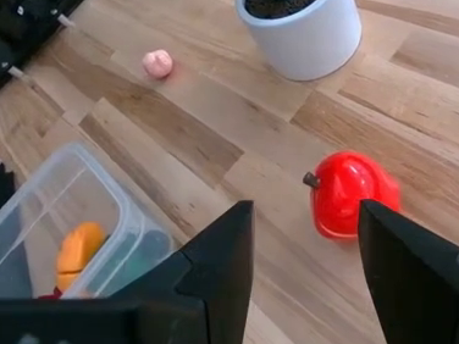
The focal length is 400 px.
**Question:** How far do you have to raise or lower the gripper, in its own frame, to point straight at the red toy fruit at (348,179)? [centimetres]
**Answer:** Down: 5.0 centimetres

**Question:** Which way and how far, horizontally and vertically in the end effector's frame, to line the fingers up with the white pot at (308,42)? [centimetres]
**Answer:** Right: 1.8 centimetres and up: 2.4 centimetres

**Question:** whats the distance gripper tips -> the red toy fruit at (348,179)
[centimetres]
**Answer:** Around 14.5 centimetres

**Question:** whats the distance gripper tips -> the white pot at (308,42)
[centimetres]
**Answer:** Around 24.0 centimetres

